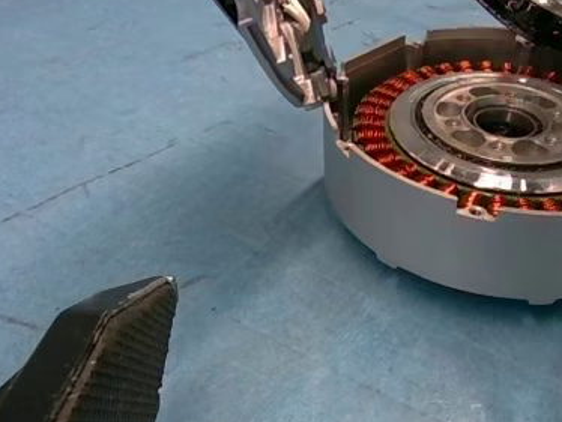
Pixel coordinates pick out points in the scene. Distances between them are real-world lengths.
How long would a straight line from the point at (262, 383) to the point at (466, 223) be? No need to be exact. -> 5 cm
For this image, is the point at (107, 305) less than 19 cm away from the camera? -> Yes.
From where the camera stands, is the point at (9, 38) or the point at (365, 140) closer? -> Should be the point at (365, 140).
